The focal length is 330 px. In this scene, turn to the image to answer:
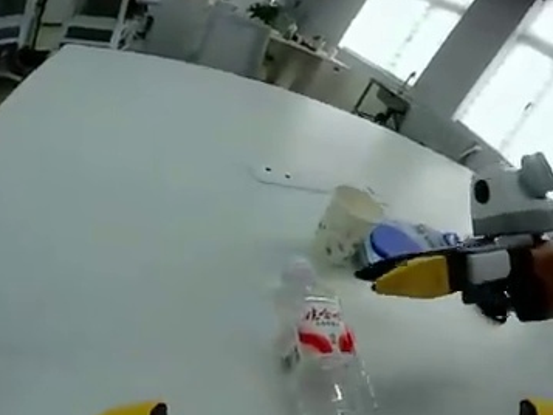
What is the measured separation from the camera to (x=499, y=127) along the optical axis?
2.25m

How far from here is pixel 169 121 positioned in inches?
20.83

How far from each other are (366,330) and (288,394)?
128 millimetres

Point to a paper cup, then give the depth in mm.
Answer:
[346,223], 347 mm

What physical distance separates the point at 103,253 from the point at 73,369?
0.12 metres

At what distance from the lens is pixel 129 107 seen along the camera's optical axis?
1.699 ft

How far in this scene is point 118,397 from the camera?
0.18 metres

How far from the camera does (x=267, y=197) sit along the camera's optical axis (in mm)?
454

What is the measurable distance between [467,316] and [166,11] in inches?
46.37

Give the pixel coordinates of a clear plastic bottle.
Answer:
(326, 367)

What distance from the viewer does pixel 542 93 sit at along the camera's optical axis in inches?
74.99

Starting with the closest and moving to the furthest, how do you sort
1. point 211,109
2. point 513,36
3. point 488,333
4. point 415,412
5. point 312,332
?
point 312,332 → point 415,412 → point 488,333 → point 211,109 → point 513,36

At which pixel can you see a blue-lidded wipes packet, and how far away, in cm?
(403, 239), 50.0 cm

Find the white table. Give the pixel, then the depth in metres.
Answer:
(116, 205), 0.326 metres

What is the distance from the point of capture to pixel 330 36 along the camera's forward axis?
4.48 metres

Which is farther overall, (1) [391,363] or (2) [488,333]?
(2) [488,333]

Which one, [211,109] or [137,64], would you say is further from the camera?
[137,64]

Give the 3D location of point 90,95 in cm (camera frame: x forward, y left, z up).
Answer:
(50.8, 34.9, 21.6)

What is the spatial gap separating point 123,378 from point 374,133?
1.07m

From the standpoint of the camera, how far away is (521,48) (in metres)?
2.07

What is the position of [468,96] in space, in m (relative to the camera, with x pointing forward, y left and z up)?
(2.494, -1.664, 1.092)
